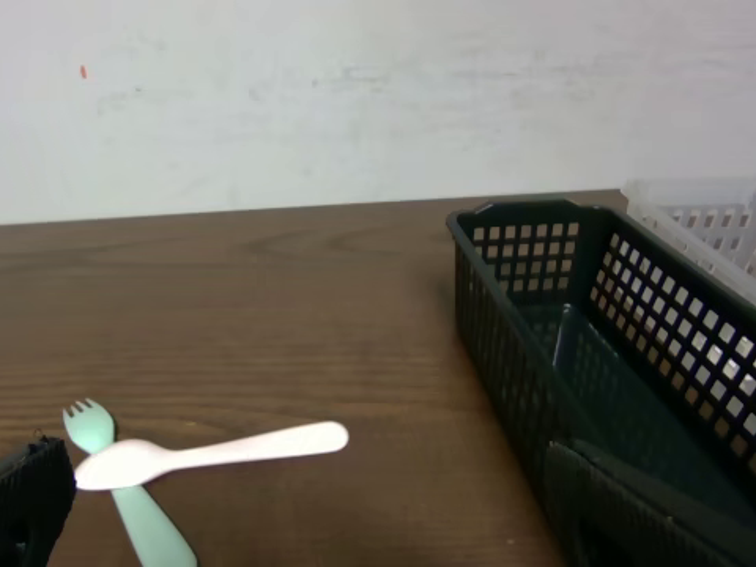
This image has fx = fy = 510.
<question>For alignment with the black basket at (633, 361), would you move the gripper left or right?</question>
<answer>right</answer>
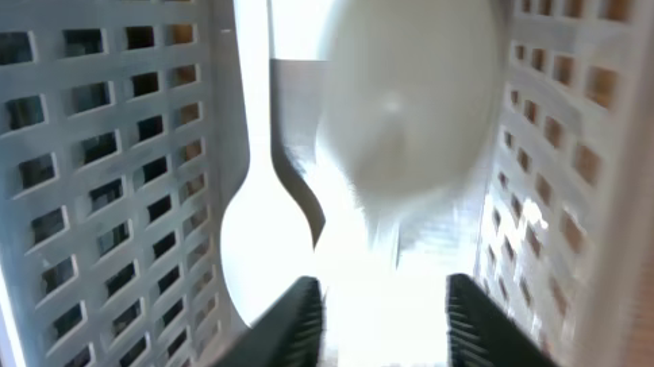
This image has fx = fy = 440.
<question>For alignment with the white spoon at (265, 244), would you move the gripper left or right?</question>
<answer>left</answer>
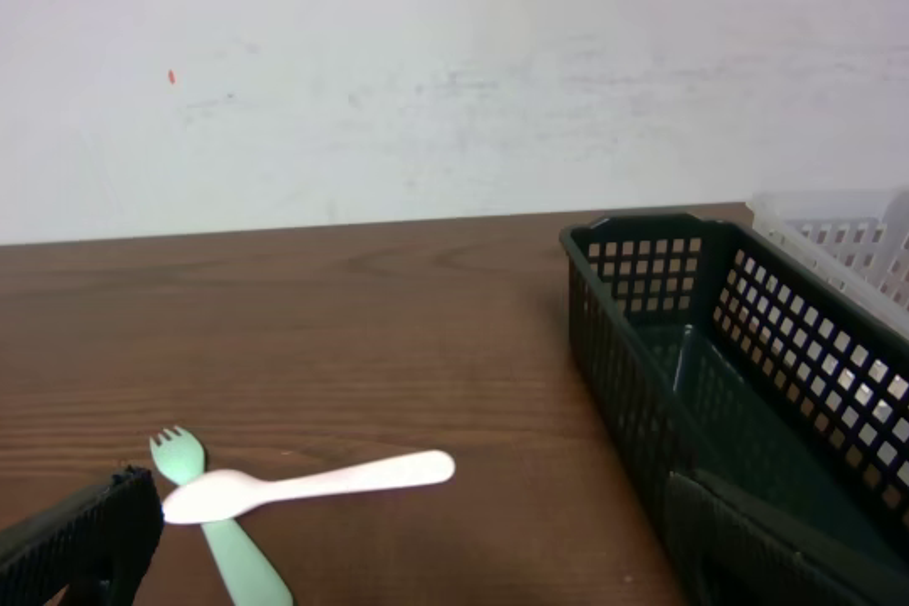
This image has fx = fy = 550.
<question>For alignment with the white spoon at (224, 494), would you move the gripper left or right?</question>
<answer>left</answer>
